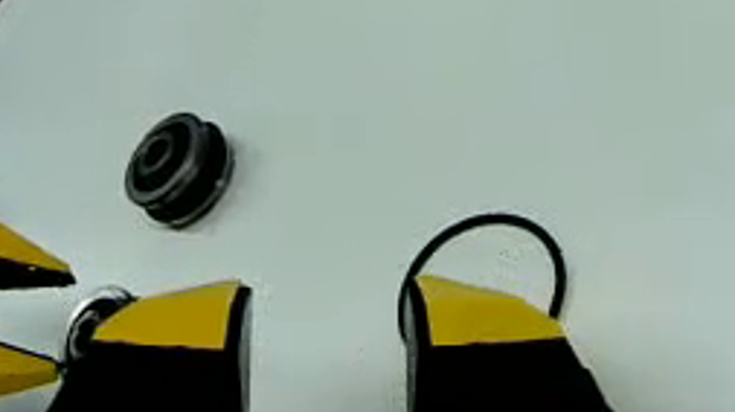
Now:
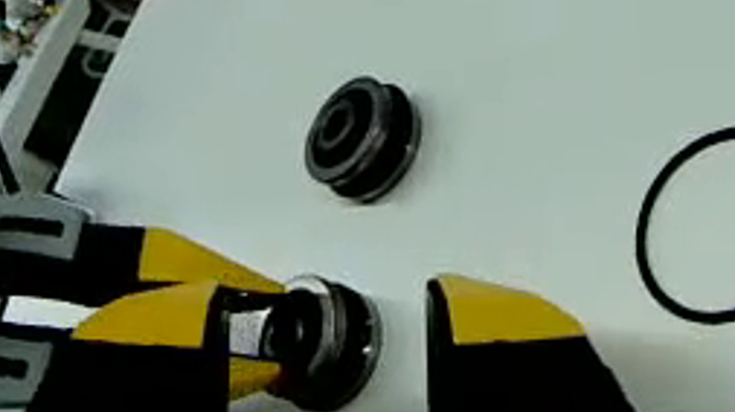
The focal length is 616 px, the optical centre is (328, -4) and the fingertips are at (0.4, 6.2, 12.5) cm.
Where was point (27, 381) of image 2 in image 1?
out of view
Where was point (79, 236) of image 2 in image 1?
out of view
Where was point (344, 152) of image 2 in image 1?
[159, 179]
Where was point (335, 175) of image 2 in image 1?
[149, 199]
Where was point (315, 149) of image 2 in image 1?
[135, 173]
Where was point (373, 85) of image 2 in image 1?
[193, 121]
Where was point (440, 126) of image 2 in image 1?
[251, 166]
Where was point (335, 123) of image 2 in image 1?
[155, 152]
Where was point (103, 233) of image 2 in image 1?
out of view
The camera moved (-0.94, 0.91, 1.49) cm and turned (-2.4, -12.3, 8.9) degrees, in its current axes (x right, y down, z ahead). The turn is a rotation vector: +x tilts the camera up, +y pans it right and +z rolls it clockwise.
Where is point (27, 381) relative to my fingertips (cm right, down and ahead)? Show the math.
Same point in image 1: out of view, so can't triangulate
Depth ≈ 13.2 cm
Right of the camera ≈ -8.4 cm
Down from the camera ≈ 10.7 cm
From the fingertips = (right, down, depth) - fingertips = (-8.4, 10.7, 13.2) - (0.4, 6.2, 12.5) = (-8.8, 4.5, 0.7) cm
Between the fingers? no
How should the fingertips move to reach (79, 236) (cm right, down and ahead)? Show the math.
Same point in image 1: out of view, so can't triangulate
Depth ≈ 17.8 cm
Right of the camera ≈ -8.1 cm
Down from the camera ≈ 7.8 cm
From the fingertips = (right, down, depth) - fingertips = (-8.1, 7.8, 17.8) - (0.4, 6.2, 12.5) = (-8.5, 1.6, 5.3) cm
Between the fingers? no
